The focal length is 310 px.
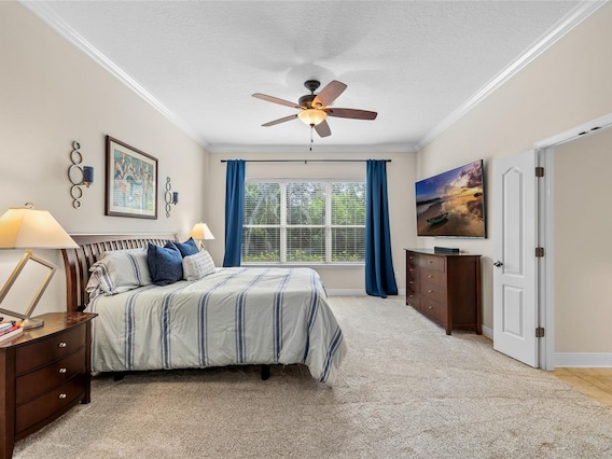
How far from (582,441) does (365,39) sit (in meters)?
3.13

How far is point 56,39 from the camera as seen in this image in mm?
2415

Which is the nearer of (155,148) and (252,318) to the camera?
(252,318)

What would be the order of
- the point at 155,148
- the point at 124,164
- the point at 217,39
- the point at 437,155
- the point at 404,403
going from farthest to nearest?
the point at 437,155 → the point at 155,148 → the point at 124,164 → the point at 217,39 → the point at 404,403

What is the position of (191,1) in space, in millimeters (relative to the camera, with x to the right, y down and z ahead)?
(-803, -1596, 2157)

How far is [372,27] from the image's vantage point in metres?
2.41

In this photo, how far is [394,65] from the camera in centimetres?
296

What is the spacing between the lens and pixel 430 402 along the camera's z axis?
218 centimetres

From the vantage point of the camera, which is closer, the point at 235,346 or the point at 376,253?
the point at 235,346

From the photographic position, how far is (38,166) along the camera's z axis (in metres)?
2.26

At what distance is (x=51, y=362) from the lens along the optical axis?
182 cm

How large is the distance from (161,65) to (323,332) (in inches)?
114

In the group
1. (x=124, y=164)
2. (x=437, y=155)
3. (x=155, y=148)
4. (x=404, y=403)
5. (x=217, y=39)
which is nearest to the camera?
(x=404, y=403)

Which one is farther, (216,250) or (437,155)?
(216,250)

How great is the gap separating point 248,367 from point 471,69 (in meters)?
3.59

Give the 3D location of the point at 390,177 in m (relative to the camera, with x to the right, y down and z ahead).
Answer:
(1.60, -0.98, 5.78)

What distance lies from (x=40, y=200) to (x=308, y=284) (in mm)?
2179

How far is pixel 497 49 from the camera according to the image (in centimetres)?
270

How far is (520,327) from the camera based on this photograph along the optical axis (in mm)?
2868

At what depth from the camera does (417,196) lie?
206 inches

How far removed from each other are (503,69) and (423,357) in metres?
2.95

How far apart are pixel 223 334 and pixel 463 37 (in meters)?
3.12

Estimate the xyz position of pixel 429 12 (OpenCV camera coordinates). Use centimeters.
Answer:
(91, -159, 224)
